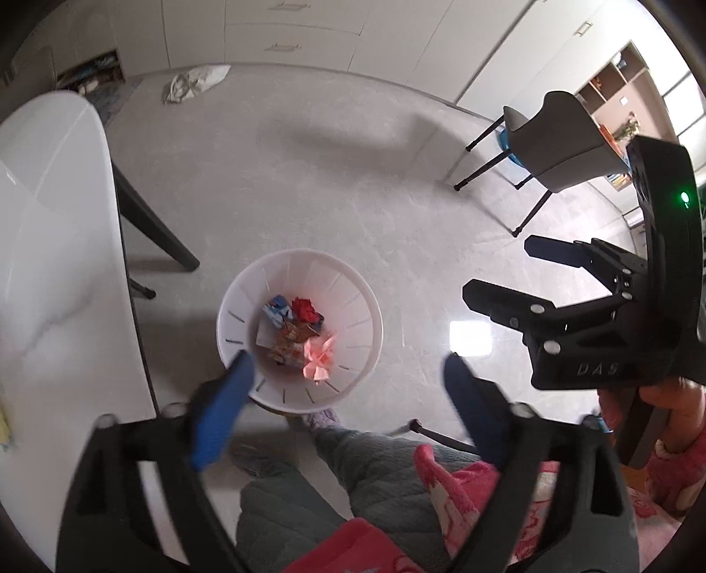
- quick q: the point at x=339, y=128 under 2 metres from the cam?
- Yes
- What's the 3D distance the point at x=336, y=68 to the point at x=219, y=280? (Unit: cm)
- Approximately 145 centimetres.
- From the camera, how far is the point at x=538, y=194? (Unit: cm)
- Maybe 154 centimetres.
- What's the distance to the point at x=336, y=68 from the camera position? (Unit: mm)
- It's roughly 1282 millimetres from the lens.
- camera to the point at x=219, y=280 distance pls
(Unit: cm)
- 87 centimetres or so.
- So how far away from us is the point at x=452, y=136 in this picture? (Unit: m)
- 1.41 metres, roughly.
